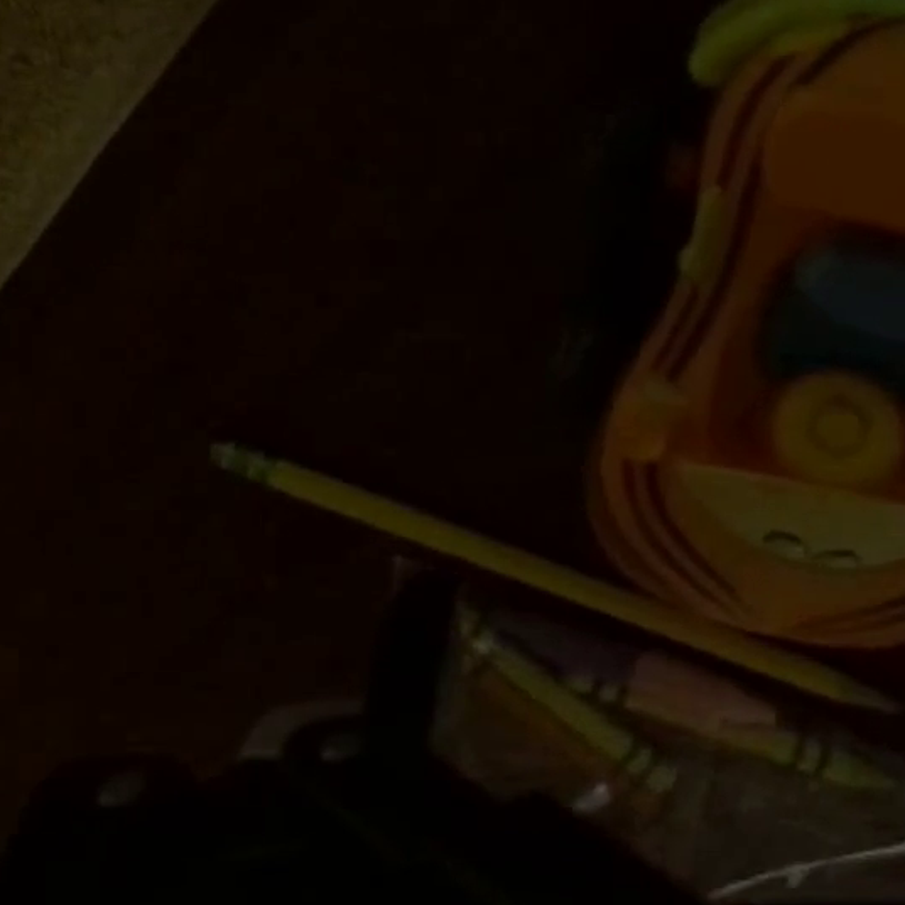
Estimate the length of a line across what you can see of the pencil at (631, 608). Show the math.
Physical size ≈ 17.0 cm
Endpoints: (211, 450), (895, 708)
Size in pixels = √((895 - 211)² + (708 - 450)²) = 731 px
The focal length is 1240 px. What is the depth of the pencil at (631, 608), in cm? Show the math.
Distance from the camera = focal length · physical size / size in pixels = 1240 · 17.0 / 731 = 28.8 cm
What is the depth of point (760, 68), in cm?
18.0
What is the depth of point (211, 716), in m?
0.34
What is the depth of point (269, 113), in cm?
24.1
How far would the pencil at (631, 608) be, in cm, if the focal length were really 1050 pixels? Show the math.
Distance from the camera = focal length · physical size / size in pixels = 1050 · 17.0 / 731 = 24.4 cm
